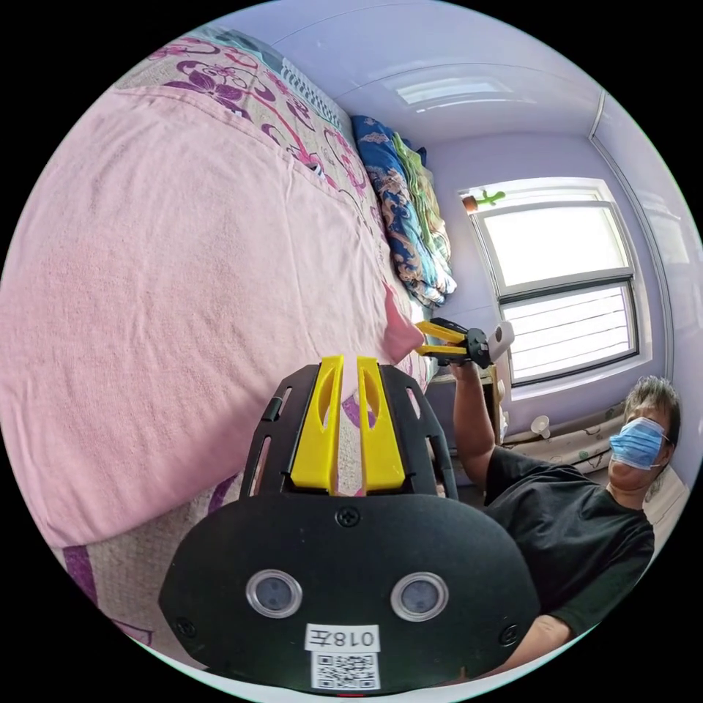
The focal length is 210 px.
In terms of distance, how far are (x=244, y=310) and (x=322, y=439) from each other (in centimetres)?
14.0

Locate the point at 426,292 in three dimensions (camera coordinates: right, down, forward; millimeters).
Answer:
(372, -333, 981)

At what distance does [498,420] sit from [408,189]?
4.636ft

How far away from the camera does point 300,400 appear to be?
3.60 inches

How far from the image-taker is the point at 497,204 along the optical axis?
117.1cm

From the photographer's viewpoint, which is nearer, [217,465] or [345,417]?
[217,465]

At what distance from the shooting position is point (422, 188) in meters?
0.931

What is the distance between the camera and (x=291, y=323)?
0.214 meters

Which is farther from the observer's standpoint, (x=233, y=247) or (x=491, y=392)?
(x=491, y=392)

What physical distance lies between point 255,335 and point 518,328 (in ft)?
6.687

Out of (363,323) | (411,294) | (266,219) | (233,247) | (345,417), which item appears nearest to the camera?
(233,247)

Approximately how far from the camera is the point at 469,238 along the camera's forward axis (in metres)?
1.280

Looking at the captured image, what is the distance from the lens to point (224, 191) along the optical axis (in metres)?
0.144

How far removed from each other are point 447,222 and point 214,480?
1.863 meters

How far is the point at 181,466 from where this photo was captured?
0.090 m

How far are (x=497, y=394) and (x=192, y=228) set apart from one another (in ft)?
4.374

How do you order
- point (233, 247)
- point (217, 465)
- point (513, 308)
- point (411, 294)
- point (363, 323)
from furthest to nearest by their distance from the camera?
point (513, 308) → point (411, 294) → point (363, 323) → point (233, 247) → point (217, 465)

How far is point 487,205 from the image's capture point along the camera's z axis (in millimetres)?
1213

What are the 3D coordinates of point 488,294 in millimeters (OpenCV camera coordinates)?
(1007, -473, 1308)

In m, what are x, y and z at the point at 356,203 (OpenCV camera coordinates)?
(0.009, -0.494, 0.551)

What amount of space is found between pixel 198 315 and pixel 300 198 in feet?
0.894

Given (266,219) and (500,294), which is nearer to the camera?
(266,219)

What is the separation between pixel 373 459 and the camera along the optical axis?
68 mm
